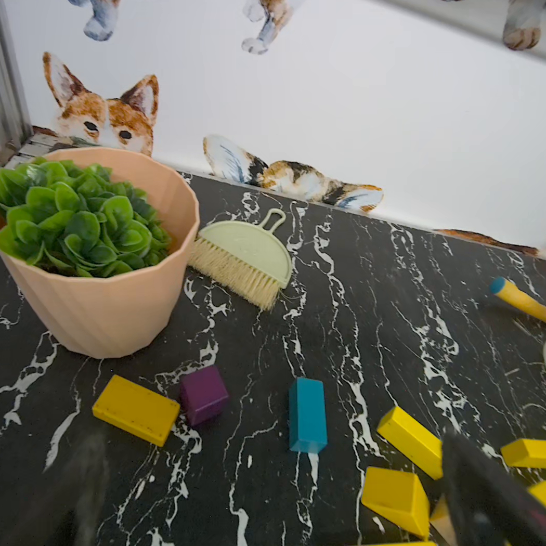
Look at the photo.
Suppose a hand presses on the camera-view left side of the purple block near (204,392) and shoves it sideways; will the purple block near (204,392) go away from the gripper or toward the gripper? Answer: toward the gripper
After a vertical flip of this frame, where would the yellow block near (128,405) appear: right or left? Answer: left
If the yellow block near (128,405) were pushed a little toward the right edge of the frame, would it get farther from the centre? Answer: no
